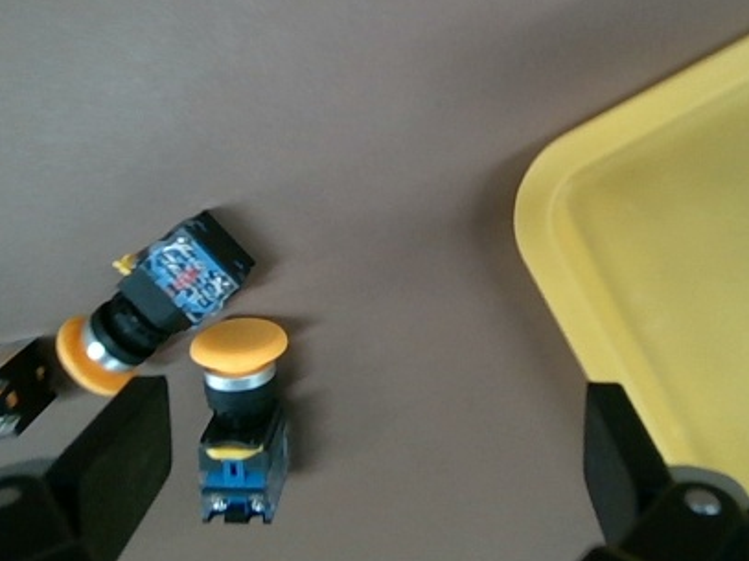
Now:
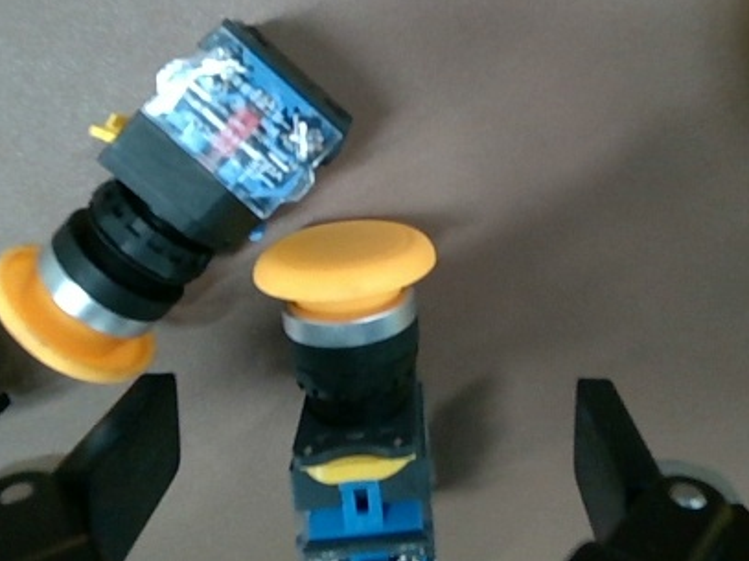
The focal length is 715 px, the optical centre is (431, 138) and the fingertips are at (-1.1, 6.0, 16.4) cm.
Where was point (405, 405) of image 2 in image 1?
[262, 423]
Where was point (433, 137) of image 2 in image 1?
[301, 275]
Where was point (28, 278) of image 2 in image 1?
[75, 337]
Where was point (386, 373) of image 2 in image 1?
[254, 405]
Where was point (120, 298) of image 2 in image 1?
[121, 353]
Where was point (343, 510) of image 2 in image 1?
[223, 473]
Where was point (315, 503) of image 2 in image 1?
[210, 468]
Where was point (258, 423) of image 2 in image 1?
[191, 421]
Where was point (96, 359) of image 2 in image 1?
[104, 382]
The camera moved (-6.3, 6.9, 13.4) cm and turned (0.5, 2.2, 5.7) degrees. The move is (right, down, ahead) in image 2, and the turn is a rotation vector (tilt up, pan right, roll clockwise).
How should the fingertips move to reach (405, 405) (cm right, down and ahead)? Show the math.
Same point in image 1: (262, 423)
Lens distortion: small
Corrected for the turn = (262, 423) rotated by (-0.5, -2.2, -5.7) degrees = (262, 450)
Shift in x = 262 - 405 = -143 px
Pixels from centre = 262 - 431 = -169 px
Depth = (focal length * move right - pixels from centre * move ahead) / shift = (715 * (-6.3) - (-169) * 13.4) / (-143) = (-4504.5 - (-2264.6)) / (-143) = -2239.9 / (-143) = 15.7 cm
Right of the camera = (x - centre x) * depth / focal length = (405 - 431) * 15.7 / 715 = -0.6 cm
Down from the camera = (y - centre y) * depth / focal length = (405 - 138) * 15.7 / 715 = 5.9 cm
Offset = (right, down, depth) - fingertips = (-0.6, 5.9, 15.7) - (-1.1, 6.0, 16.4) = (0.5, -0.1, -0.7) cm
Between the fingers? yes
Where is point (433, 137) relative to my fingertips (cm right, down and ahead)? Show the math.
Same point in image 1: (301, 275)
Lens distortion: small
Corrected for the turn = (301, 275) rotated by (-0.5, -2.2, -5.7) degrees = (287, 296)
Shift in y = 296 - 137 = 159 px
Pixels from centre = 296 - 138 = 158 px
Depth = (focal length * move down - pixels from centre * move ahead) / shift = (715 * 6.9 - 158 * 13.4) / 159 = (4933.5 - 2117.2) / 159 = 2816.3 / 159 = 17.7 cm
Right of the camera = (x - centre x) * depth / focal length = (433 - 431) * 17.7 / 715 = 0.0 cm
Down from the camera = (y - centre y) * depth / focal length = (137 - 138) * 17.7 / 715 = 0.0 cm
Offset = (right, down, depth) - fingertips = (0.0, 0.0, 17.7) - (-1.1, 6.0, 16.4) = (1.1, -6.0, 1.3) cm
Between the fingers? no
